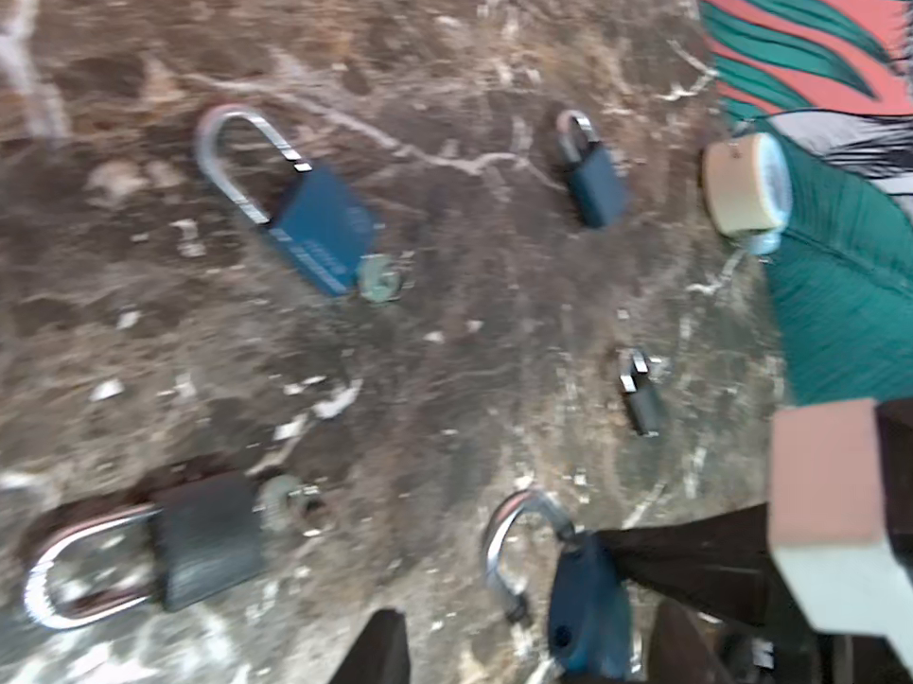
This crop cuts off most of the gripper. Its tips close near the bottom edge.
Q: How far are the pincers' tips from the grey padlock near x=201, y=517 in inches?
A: approximately 5.2 inches
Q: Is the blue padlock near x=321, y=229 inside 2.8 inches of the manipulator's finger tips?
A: no
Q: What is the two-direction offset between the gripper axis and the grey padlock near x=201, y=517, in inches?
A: left: 3.6 inches, down: 2.2 inches
